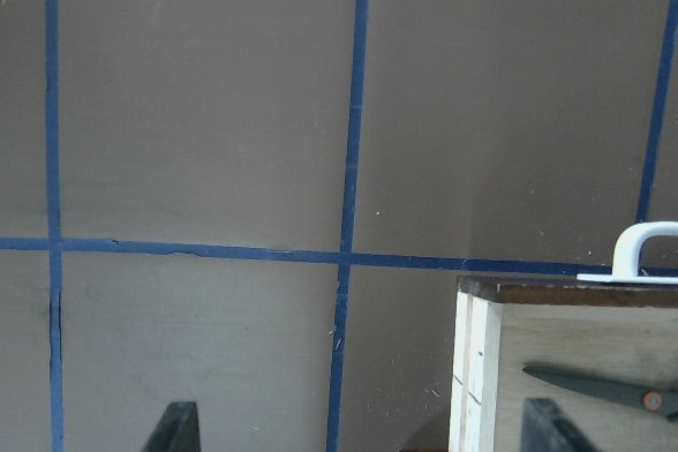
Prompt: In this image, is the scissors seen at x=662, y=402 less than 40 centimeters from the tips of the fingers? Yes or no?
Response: yes

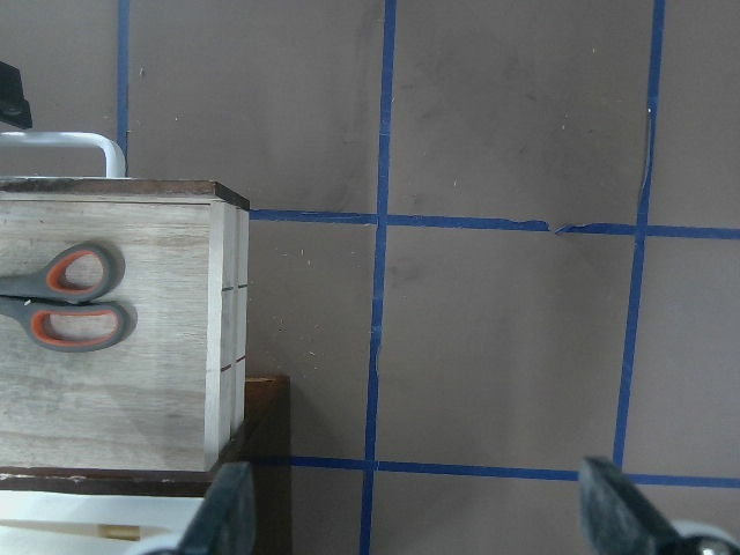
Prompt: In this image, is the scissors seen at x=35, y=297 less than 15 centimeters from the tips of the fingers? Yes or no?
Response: no

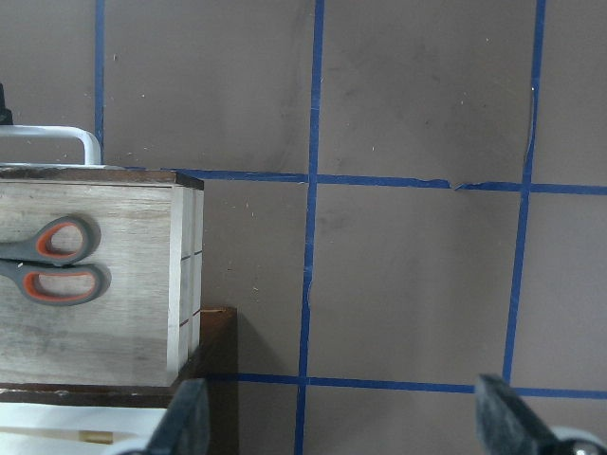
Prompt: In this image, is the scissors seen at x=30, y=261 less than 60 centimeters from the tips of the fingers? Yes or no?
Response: yes

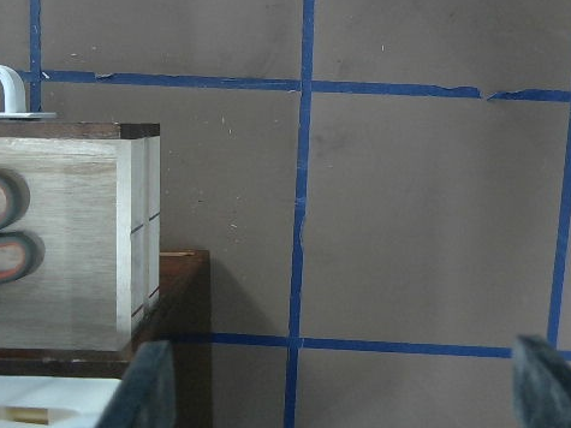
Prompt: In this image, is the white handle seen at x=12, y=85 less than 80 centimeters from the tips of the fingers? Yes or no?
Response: yes

